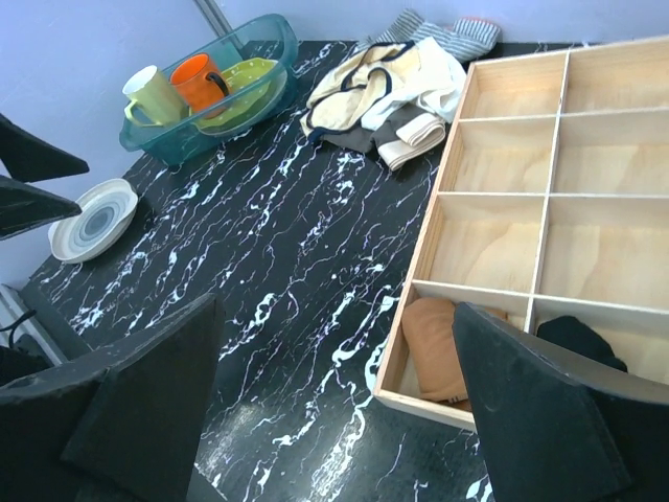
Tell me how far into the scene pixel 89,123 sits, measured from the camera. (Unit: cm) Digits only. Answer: 81.6
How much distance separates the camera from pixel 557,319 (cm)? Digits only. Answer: 33.4
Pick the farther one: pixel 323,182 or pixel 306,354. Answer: pixel 323,182
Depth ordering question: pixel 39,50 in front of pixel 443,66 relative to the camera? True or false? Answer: false
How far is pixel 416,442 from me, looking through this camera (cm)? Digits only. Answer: 36.4
